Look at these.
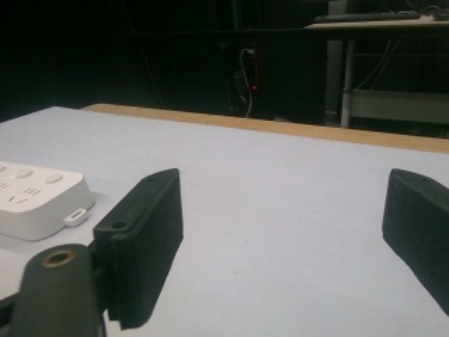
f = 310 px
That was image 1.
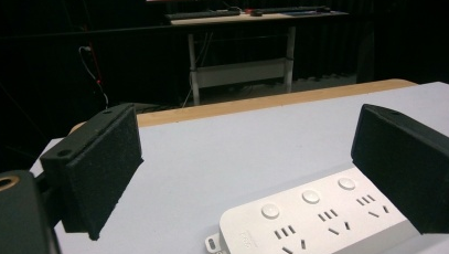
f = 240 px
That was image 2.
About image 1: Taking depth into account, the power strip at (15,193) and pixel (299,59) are 205.4 cm apart.
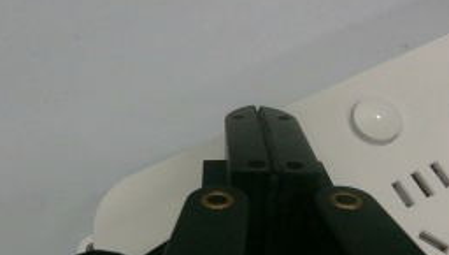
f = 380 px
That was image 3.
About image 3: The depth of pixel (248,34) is 17.4 cm.
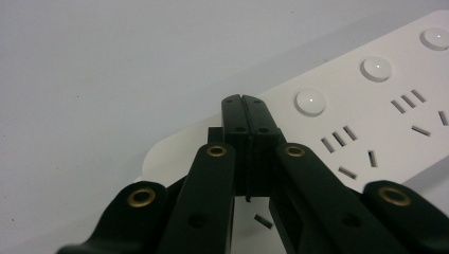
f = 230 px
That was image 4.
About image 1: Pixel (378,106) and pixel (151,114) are 147.5 cm apart.
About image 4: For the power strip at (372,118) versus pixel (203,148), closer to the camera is pixel (203,148).
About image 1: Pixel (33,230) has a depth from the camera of 27.3 cm.
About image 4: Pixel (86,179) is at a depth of 13.7 cm.
